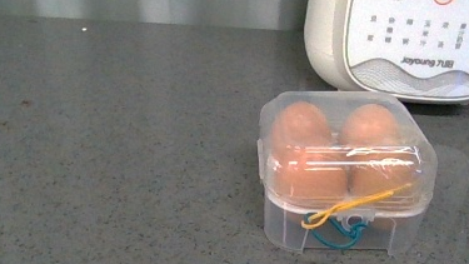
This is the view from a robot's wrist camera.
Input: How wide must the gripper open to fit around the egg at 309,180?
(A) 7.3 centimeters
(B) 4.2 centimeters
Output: B
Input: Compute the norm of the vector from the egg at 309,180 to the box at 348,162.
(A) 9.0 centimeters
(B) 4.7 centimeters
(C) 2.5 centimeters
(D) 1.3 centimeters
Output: C
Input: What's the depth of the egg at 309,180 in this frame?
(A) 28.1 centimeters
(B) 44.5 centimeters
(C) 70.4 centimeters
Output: A
